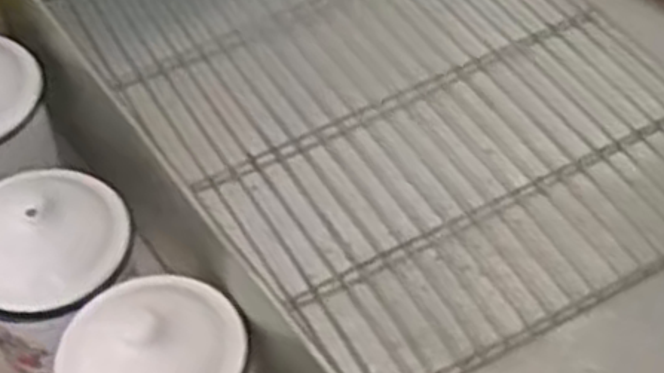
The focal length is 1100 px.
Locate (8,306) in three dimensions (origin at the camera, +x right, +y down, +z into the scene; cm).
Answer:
(-18.7, 7.0, 64.1)

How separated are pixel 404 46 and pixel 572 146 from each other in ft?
0.569

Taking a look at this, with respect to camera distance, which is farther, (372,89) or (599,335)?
(372,89)

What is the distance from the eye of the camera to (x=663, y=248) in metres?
0.761

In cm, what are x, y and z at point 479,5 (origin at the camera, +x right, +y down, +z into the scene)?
(12.5, -15.4, 93.5)

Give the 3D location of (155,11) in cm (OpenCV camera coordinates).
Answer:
(-15.6, -15.5, 97.3)

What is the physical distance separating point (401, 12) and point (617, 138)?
0.738 feet

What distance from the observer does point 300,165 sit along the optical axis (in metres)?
0.841

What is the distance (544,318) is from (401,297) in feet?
0.319

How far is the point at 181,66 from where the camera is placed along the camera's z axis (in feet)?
3.017

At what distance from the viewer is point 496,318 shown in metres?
0.738

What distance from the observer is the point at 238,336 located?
0.605m

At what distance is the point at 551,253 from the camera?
0.764 m

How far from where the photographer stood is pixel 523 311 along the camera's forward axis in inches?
29.06

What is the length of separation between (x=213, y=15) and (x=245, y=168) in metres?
0.195

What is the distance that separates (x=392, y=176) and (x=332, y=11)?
202 mm

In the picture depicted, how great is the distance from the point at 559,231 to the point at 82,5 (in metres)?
0.468

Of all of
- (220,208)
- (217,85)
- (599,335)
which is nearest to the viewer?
(599,335)

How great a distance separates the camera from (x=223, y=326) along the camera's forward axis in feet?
1.977

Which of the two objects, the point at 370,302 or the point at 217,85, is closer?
the point at 370,302

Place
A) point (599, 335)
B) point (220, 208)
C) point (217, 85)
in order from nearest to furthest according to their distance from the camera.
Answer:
point (599, 335)
point (220, 208)
point (217, 85)

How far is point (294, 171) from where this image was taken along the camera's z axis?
0.837 metres

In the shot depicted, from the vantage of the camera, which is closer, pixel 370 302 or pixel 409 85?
pixel 370 302
